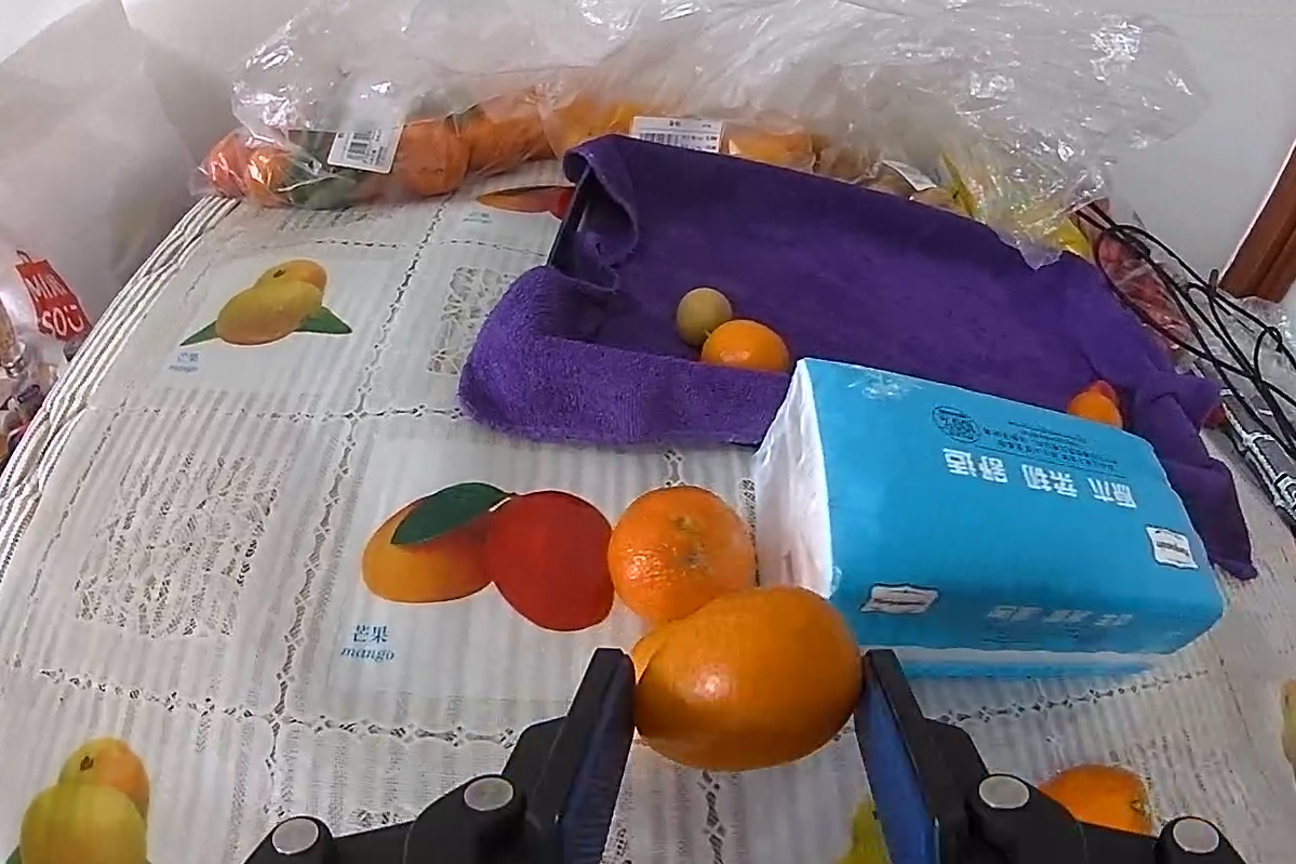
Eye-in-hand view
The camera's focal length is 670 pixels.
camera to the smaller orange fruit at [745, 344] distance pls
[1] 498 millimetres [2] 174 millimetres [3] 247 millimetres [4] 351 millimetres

3

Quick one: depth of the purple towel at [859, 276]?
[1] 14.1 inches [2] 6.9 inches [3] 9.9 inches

1

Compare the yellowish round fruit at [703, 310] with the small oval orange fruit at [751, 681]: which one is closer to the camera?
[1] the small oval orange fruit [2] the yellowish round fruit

1

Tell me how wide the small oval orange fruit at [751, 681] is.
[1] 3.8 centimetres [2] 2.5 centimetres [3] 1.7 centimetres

1

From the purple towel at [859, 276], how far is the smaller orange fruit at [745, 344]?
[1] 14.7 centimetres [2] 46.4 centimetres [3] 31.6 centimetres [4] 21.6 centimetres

1

